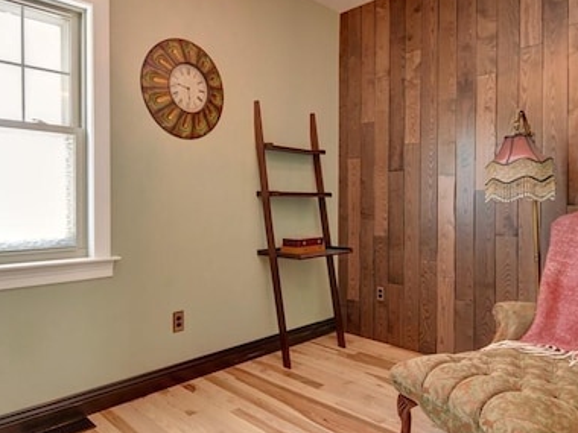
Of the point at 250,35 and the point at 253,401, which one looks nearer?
the point at 253,401

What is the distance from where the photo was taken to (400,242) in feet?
10.6

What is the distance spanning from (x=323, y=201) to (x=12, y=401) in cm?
231

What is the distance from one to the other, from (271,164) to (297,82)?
2.25 feet

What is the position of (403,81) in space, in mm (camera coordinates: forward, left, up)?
(3190, -819, 986)

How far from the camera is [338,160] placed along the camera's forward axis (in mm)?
3605

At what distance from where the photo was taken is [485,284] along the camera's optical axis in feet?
9.42

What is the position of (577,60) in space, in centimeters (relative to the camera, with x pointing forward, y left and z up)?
(254, -160, 88)

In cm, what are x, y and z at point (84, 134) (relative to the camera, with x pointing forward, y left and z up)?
(212, 106, 42)

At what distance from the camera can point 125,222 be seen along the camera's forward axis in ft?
7.41

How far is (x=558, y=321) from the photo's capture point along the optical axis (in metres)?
2.16

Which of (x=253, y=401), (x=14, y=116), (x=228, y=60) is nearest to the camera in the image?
(x=14, y=116)

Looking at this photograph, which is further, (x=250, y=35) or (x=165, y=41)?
(x=250, y=35)

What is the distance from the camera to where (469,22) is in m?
2.89

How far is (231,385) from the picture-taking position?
2514mm

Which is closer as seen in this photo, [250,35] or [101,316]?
[101,316]

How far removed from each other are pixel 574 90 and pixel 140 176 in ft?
8.12

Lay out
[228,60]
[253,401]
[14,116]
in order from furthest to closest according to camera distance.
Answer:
[228,60], [253,401], [14,116]

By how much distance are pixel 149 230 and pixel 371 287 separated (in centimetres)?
182

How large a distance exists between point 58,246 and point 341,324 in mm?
2020

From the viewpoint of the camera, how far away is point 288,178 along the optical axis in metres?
3.20

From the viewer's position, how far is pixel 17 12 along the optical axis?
1.93m

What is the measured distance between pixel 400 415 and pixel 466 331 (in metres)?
1.23
